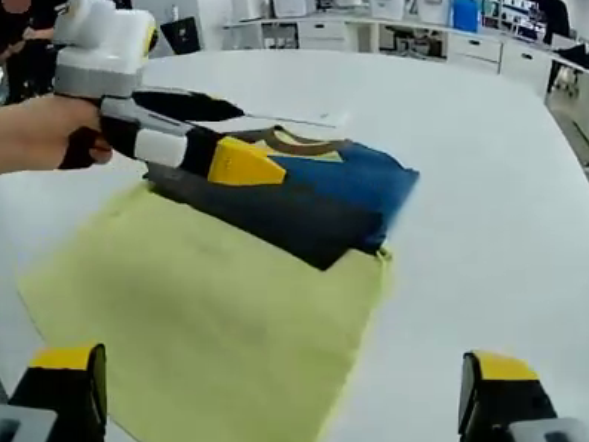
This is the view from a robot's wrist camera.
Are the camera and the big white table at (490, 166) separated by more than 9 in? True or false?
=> true
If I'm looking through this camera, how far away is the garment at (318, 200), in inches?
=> approximately 13.3 in
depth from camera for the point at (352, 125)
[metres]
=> approximately 0.495 m
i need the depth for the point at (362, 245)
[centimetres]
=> approximately 28.7 cm
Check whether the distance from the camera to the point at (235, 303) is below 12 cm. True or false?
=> false
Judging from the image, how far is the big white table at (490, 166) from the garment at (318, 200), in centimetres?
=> approximately 26.6 cm
